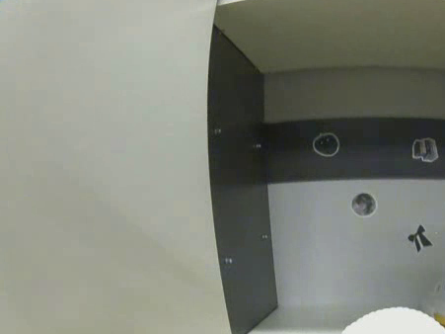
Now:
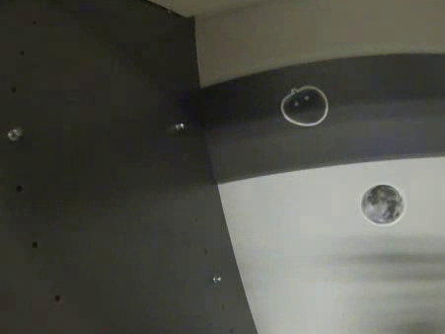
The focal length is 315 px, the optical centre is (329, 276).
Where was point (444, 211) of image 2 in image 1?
[400, 210]
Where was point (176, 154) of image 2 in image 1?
[254, 161]
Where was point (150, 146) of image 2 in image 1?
[247, 154]
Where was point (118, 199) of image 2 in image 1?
[236, 176]
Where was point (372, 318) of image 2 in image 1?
[352, 275]
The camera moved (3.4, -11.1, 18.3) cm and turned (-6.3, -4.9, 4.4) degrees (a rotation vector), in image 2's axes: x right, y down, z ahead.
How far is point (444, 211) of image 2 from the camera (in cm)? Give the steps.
Same point in image 1: (400, 210)
Lens distortion: too large to triangulate
Depth by eye ~ 26.4 cm
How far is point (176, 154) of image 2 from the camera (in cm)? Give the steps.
Same point in image 1: (254, 161)
Lens distortion: too large to triangulate
Depth by eye ~ 21.1 cm
